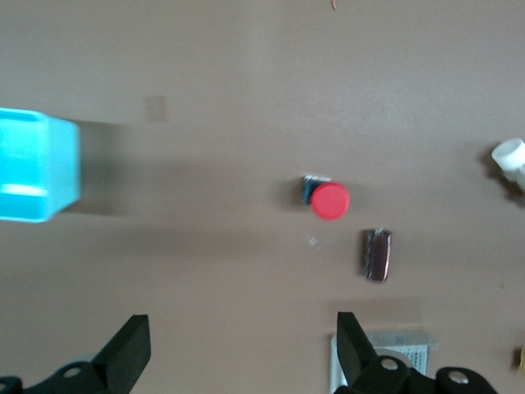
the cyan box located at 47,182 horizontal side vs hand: Left.
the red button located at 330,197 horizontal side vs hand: Right.
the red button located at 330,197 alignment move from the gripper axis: Right: 3.0 inches; up: 2.0 inches.
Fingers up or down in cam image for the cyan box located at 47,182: Up.
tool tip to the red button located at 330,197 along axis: 6.2 inches.
